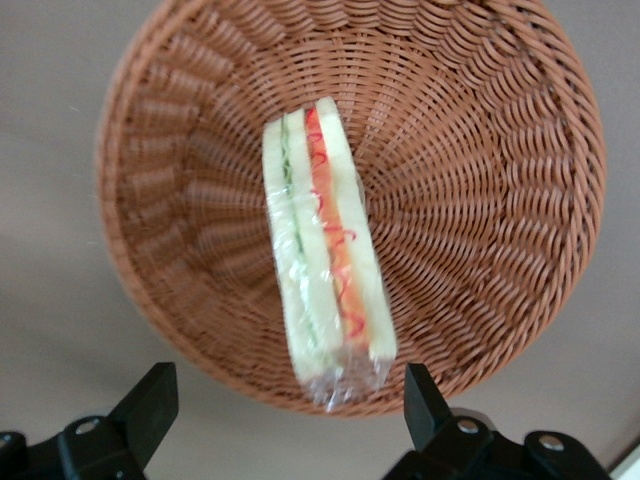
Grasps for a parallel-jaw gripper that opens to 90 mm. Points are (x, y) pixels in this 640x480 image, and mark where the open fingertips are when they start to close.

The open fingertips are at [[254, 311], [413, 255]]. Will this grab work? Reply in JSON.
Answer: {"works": true}

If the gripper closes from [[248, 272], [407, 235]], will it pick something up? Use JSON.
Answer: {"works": true}

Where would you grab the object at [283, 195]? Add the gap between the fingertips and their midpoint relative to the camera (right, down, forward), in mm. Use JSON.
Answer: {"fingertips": [[259, 270], [394, 237]], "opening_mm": 72, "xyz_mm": [1, 5, 199]}

